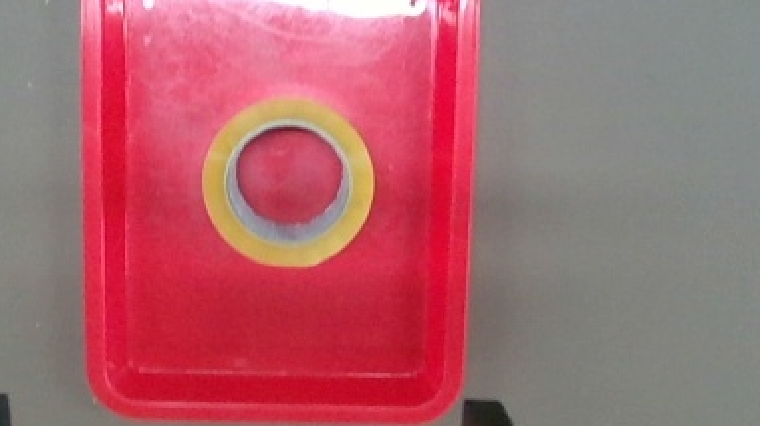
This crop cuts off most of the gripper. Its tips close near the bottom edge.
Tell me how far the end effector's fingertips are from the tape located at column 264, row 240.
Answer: about 34.1 cm
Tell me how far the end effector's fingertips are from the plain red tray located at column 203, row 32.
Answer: about 40.2 cm
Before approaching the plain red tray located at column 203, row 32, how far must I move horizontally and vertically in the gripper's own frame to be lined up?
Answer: 5.0 cm left, then 9.1 cm up
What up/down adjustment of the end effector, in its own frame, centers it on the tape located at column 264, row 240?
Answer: 4.6 cm down
